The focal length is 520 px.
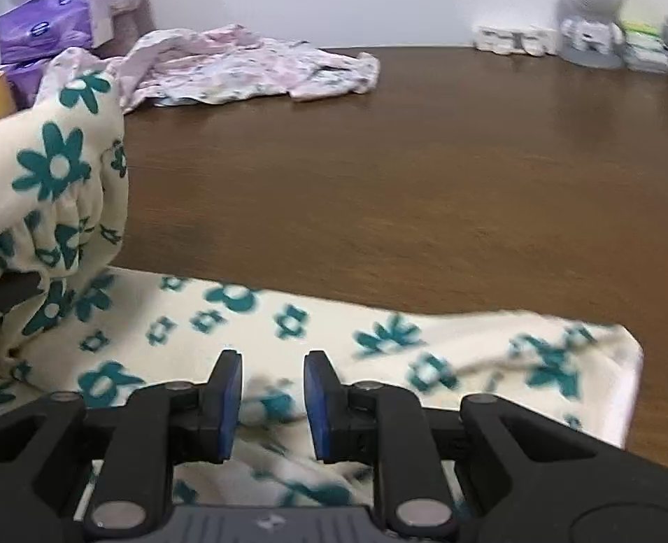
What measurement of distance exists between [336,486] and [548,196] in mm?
236

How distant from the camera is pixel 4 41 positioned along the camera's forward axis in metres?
0.521

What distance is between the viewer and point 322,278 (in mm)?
259

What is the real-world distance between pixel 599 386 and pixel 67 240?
20.4 centimetres

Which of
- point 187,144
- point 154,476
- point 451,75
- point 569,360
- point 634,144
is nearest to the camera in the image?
point 154,476

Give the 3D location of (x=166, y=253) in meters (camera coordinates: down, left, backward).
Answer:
(-0.010, 0.097, -0.292)

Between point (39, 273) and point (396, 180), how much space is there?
23.2 centimetres

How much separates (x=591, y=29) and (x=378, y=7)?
0.285 m

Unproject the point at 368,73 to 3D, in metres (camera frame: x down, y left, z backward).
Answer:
(-0.195, -0.038, -0.489)

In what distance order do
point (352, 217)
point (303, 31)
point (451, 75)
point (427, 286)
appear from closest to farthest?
point (427, 286) → point (352, 217) → point (451, 75) → point (303, 31)

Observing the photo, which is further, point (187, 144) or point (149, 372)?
point (187, 144)

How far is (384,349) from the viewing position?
0.636ft

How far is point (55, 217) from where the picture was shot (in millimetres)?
167

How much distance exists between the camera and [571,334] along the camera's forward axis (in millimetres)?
173

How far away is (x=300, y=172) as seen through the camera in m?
0.358

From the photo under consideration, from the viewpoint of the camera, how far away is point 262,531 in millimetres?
55

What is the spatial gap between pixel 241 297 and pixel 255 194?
0.128 meters

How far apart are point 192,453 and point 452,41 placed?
0.671m

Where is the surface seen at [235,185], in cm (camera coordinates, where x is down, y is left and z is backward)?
(-5.9, 6.8, -35.2)

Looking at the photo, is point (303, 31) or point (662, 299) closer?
point (662, 299)

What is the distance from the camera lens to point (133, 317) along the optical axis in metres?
0.225

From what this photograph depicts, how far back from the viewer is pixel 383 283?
0.252 meters

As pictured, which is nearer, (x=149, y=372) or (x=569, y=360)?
(x=569, y=360)
